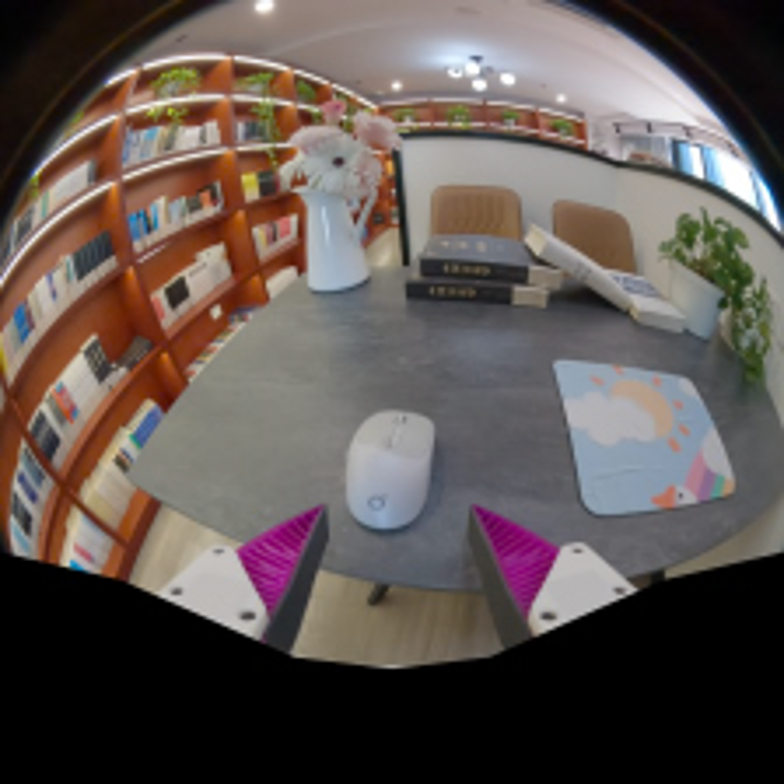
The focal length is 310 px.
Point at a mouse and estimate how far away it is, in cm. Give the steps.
Position in the image: (390, 456)
Edge pixels: (348, 469), (428, 469)
Span in the image = 428 − 348 = 80 px
Physical span ≈ 5.8 cm
Distance from the camera = focal length × physical span ÷ span in the image = 310 × 5.8 ÷ 80 = 22.5 cm
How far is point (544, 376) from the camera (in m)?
0.320
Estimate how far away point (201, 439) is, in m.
0.294
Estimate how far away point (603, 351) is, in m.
0.345
